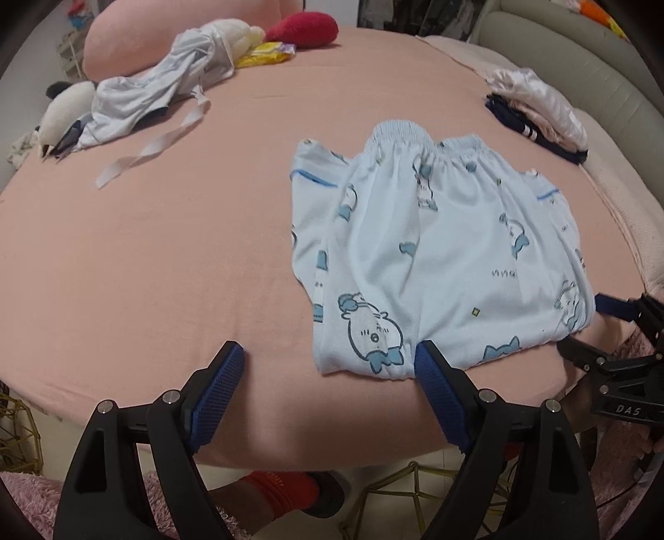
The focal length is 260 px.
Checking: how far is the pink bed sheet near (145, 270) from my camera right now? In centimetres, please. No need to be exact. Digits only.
14

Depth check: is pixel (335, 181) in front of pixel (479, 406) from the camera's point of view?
no

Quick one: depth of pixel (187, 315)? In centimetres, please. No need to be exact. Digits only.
13

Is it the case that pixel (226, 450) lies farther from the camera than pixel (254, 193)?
no

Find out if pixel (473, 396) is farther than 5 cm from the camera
yes

